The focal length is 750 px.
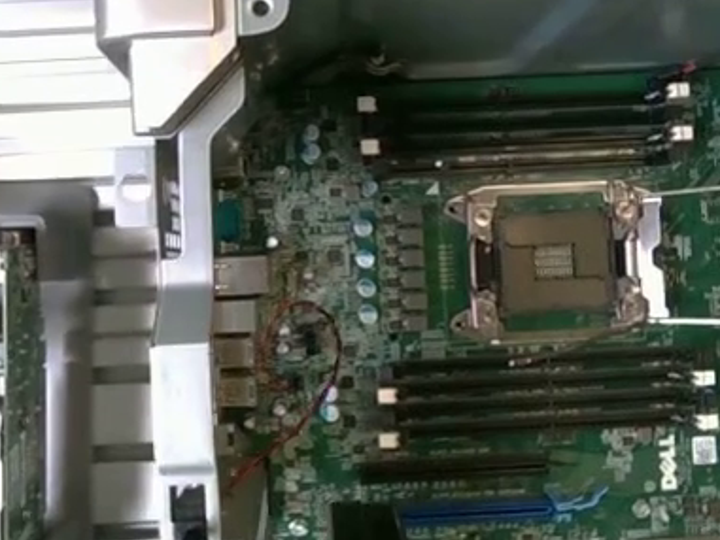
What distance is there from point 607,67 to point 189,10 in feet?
0.759

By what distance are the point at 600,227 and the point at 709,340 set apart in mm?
77

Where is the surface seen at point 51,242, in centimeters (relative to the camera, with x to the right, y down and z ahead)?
(-15.7, -1.4, 36.7)

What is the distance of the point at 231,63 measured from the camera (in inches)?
8.65

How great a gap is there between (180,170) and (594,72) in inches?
9.18

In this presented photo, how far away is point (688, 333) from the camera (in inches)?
14.79

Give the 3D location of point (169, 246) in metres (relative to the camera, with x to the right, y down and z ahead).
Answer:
(-0.058, -0.007, 0.223)

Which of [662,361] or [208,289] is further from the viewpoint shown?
[662,361]

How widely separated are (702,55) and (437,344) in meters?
0.184

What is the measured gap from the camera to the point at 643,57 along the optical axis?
1.154 ft

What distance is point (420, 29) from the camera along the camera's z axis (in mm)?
285

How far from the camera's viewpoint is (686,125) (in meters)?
0.362

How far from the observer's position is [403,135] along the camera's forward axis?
361mm

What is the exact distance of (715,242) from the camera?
37.7 cm

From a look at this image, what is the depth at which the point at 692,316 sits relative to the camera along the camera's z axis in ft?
1.233

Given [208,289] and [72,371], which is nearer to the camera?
[208,289]

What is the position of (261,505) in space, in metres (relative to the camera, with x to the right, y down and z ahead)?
(-0.042, 0.099, 0.314)

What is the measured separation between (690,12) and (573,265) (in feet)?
0.416

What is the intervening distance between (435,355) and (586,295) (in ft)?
0.259

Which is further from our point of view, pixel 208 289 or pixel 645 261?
pixel 645 261

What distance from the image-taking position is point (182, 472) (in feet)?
0.678
